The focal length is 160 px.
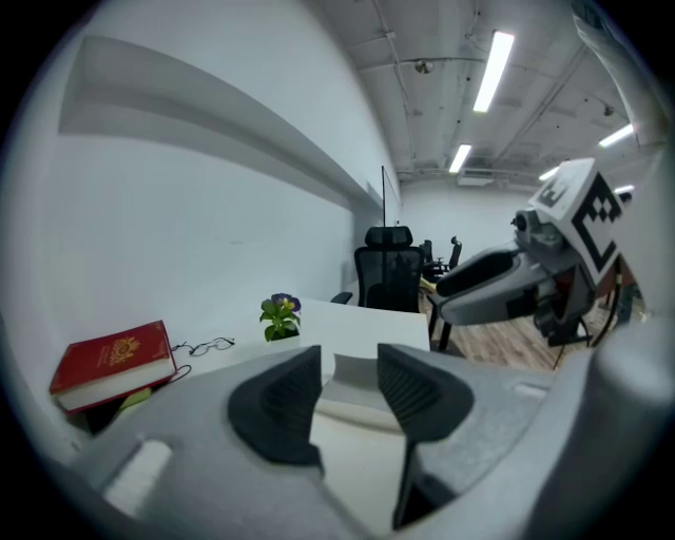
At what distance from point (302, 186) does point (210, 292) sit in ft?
2.104

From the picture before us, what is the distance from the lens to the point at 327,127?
63.9cm

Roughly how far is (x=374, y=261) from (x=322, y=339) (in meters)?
0.807

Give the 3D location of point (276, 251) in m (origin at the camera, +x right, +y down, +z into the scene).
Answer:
(-0.278, -0.075, 0.646)

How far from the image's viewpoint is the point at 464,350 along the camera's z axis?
1.149 m

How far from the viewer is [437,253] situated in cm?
362.5

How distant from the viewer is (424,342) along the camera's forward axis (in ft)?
1.248

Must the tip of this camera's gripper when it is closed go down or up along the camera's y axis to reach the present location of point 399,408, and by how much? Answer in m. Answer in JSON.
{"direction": "down", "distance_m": 0.039}

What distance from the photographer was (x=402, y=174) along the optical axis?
11.570ft

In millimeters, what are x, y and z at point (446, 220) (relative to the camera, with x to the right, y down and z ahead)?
(2641, -1220, 3508)

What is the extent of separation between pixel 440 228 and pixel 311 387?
4.430 m

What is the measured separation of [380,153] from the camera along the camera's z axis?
1763 mm

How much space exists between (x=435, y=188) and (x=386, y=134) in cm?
218.1

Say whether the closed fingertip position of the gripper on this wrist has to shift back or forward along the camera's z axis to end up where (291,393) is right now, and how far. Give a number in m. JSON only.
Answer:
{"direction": "back", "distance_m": 0.037}

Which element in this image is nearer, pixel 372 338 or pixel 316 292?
pixel 372 338

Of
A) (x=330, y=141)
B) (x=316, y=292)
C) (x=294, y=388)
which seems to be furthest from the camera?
(x=316, y=292)

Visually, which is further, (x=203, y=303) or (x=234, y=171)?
(x=234, y=171)

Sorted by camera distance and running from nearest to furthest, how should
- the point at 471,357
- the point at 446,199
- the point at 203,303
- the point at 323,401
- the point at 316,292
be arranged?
the point at 323,401 → the point at 203,303 → the point at 316,292 → the point at 471,357 → the point at 446,199

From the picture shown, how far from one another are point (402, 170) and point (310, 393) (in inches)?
172.76

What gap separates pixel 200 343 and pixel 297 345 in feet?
1.033

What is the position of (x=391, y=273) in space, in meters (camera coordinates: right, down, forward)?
(0.351, 0.033, 1.092)

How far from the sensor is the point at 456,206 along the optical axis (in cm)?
339.0

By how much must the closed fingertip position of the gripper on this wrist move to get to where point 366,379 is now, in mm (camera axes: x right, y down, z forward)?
(39, 161, 161)

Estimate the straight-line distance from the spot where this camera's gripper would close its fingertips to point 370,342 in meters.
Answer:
0.333

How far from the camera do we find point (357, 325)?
19.53 inches

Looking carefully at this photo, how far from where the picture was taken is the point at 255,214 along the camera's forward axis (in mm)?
538

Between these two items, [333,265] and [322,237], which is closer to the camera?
[322,237]
